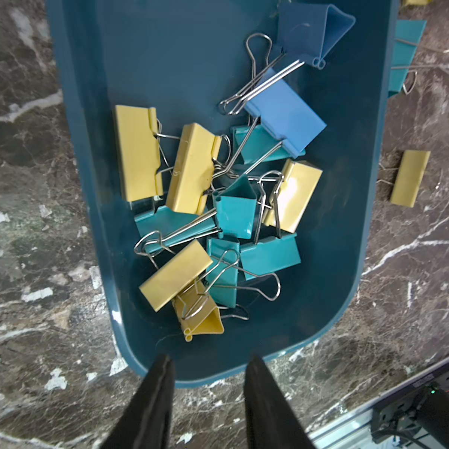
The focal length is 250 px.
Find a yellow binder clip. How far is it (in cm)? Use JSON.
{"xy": [303, 175], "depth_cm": 18.2}
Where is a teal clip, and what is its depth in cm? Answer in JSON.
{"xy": [268, 256], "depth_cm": 20.1}
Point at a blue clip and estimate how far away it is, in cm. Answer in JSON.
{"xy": [311, 25], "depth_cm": 14.4}
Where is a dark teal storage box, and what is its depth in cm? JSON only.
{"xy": [143, 53], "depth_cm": 15.1}
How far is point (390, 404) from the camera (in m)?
0.366
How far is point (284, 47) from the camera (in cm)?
16.9
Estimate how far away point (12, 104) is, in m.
0.139
